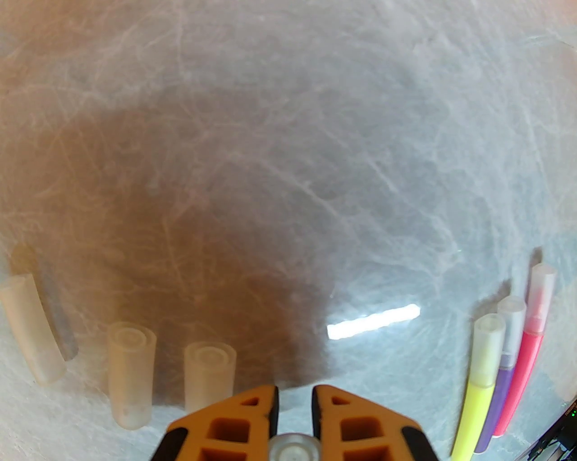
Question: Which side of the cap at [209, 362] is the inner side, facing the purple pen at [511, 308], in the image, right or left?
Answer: right

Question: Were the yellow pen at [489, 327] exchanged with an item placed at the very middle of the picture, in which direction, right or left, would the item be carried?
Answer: right

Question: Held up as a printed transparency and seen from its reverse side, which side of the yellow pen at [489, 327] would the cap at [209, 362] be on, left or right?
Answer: right

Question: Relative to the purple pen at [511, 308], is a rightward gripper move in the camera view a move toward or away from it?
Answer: toward

